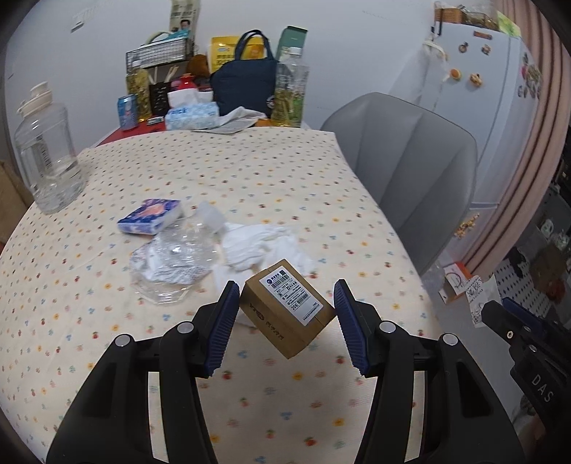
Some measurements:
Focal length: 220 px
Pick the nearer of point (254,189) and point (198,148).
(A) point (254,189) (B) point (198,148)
A
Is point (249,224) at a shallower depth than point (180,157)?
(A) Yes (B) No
A
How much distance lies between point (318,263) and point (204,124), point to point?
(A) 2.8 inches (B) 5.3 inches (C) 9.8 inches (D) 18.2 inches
D
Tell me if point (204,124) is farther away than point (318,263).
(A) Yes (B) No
A
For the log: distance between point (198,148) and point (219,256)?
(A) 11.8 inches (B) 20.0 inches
A
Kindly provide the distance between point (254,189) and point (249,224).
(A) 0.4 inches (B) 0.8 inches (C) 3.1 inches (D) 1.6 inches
C
